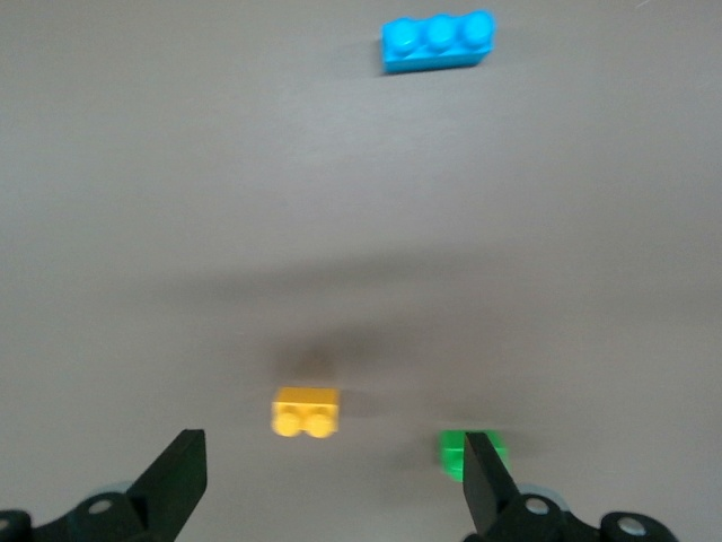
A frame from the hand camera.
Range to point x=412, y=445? Roughly 0.505 m from the viewpoint.
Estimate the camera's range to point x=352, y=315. The camera is 0.470 m from point x=352, y=315.
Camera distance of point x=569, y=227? It's 0.459 m away.
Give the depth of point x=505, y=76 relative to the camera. Around 0.425 m.
